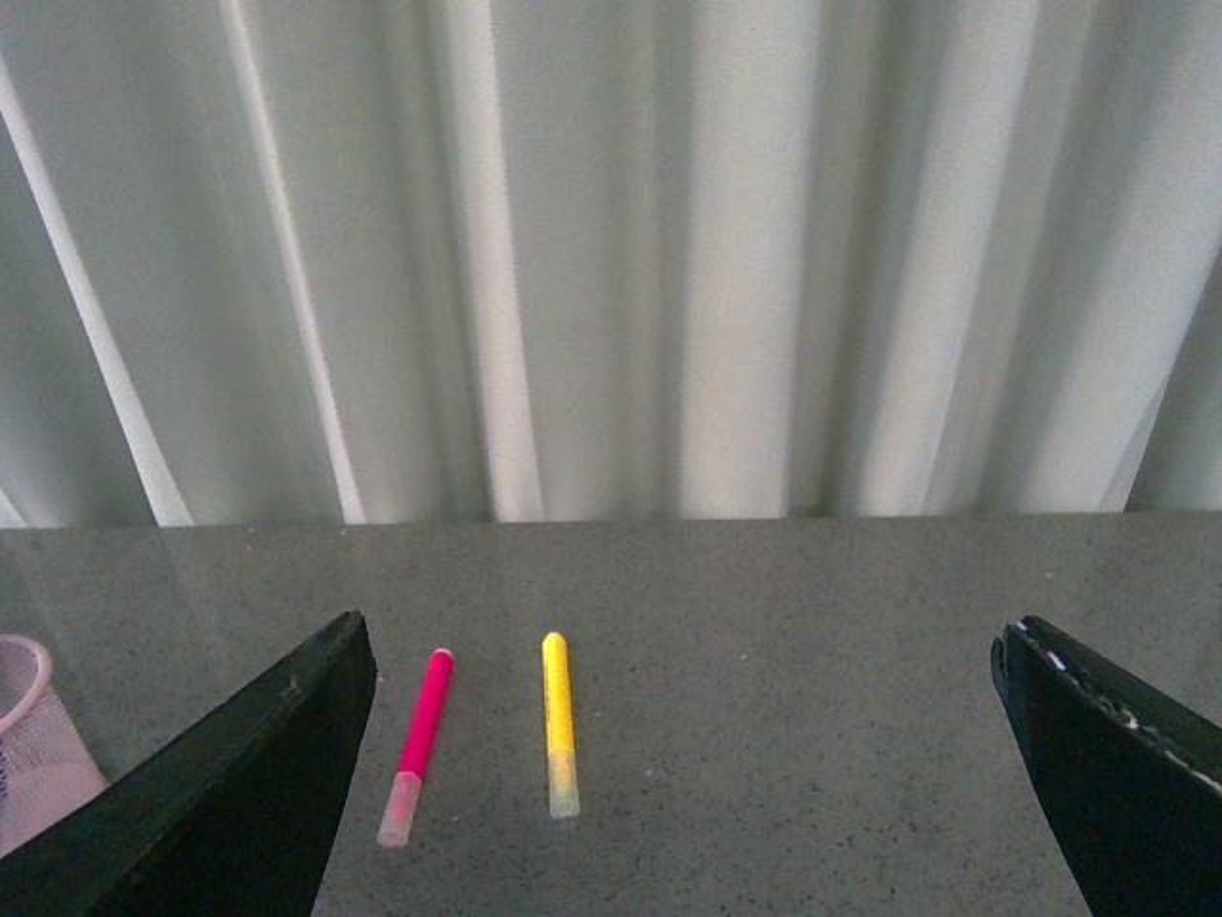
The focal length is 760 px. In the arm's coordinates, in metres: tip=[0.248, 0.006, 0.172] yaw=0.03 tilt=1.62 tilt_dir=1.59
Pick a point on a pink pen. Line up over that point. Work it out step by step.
Pink pen: pixel (422, 730)
Where the gripper would land: below the picture
Offset right in the picture ≈ -0.126 m
Offset up in the picture ≈ 0.245 m
Picture right, in the arm's axes = (cos(yaw), sin(yaw)) = (cos(0.03), sin(0.03)) = (1.000, 0.030)
Picture up, in the arm's axes = (-sin(yaw), cos(yaw)) = (-0.030, 1.000)
Move = offset right * picture right + offset up * picture up = -0.126 * (1.000, 0.030) + 0.245 * (-0.030, 1.000) = (-0.133, 0.241) m
Goal = tip + move = (0.248, 0.006) + (-0.133, 0.241) = (0.115, 0.247) m
Distance to move = sqrt((-0.133)^2 + 0.241^2) = 0.275 m
Lined up before moving (within 0.02 m)? 0.275 >= 0.02, so no
